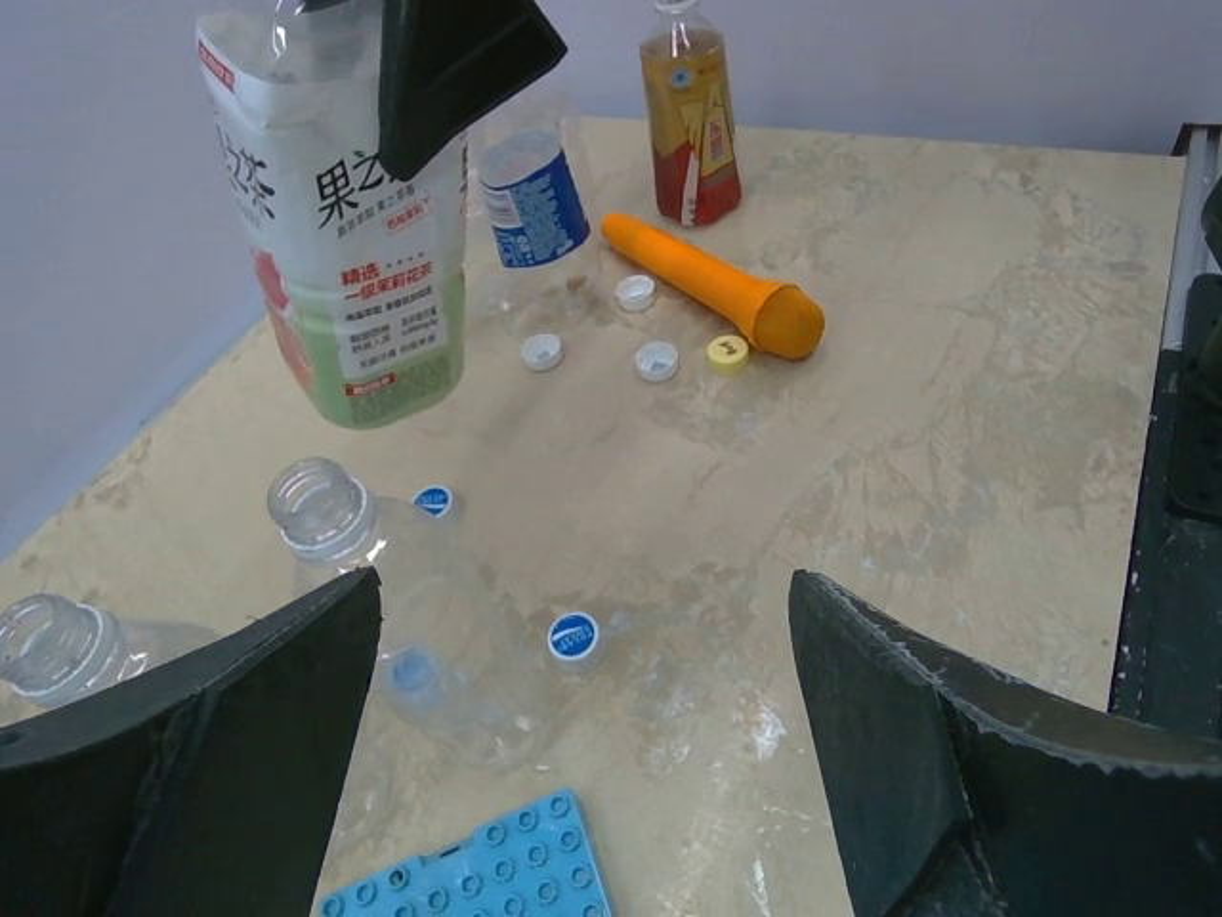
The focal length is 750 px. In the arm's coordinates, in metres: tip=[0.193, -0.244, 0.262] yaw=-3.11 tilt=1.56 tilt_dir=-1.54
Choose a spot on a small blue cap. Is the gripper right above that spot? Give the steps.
Small blue cap: pixel (440, 495)
Where the gripper would land: (720, 877)
Error right in the image: about -0.163 m
Error up in the image: about 0.233 m
Image right, in the arm's axes = (cos(yaw), sin(yaw)) = (cos(-3.11), sin(-3.11)) = (-1.000, -0.032)
Image up, in the arm's axes = (-sin(yaw), cos(yaw)) = (0.032, -1.000)
Move = error right * image right + error up * image up = -0.163 * (-1.000, -0.032) + 0.233 * (0.032, -1.000) = (0.170, -0.228) m
New position = tip + move = (0.193, -0.244) + (0.170, -0.228) = (0.363, -0.472) m
Distance to move = sqrt(0.170^2 + (-0.228)^2) = 0.284 m
Lined up (within 0.02 m)? 0.284 >= 0.02, so no
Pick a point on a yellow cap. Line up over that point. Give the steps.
Yellow cap: pixel (728, 352)
Where the gripper would land: (720, 877)
Error right in the image: about 0.038 m
Error up in the image: about 0.327 m
Image right, in the arm's axes = (cos(yaw), sin(yaw)) = (cos(-3.11), sin(-3.11)) = (-1.000, -0.032)
Image up, in the arm's axes = (-sin(yaw), cos(yaw)) = (0.032, -1.000)
Move = error right * image right + error up * image up = 0.038 * (-1.000, -0.032) + 0.327 * (0.032, -1.000) = (-0.028, -0.328) m
New position = tip + move = (0.193, -0.244) + (-0.028, -0.328) = (0.165, -0.572) m
Distance to move = sqrt((-0.028)^2 + (-0.328)^2) = 0.329 m
Already lined up (within 0.02 m)? 0.329 >= 0.02, so no
